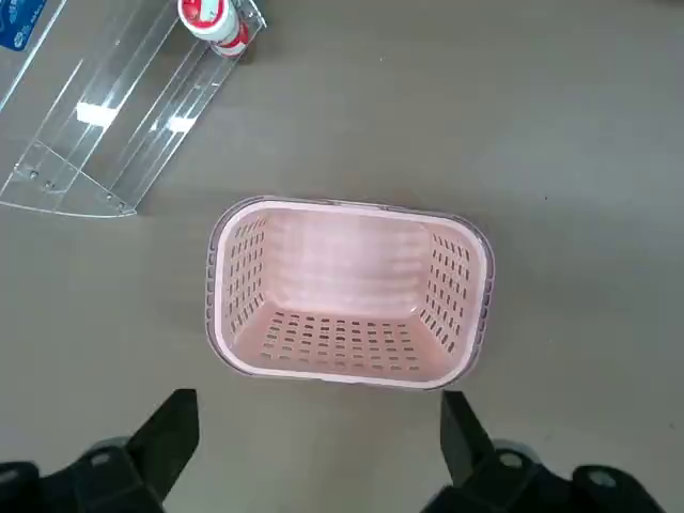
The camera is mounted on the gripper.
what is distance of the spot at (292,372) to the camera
It's roughly 463 millimeters from the lens.
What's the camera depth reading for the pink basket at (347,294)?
Depth: 613 millimeters.
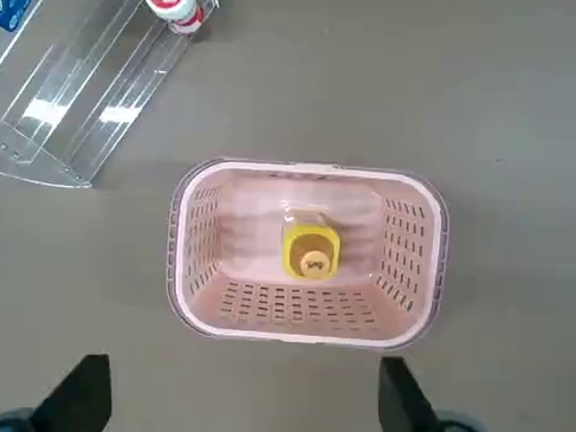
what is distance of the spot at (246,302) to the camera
It's roughly 595 millimeters from the lens.
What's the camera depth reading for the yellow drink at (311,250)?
Depth: 473 millimeters.
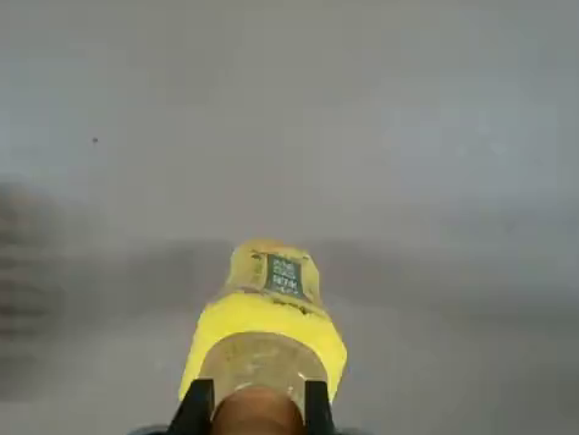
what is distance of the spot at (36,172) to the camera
It's roughly 438 millimeters from the lens.
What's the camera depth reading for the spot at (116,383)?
Depth: 456 millimeters.
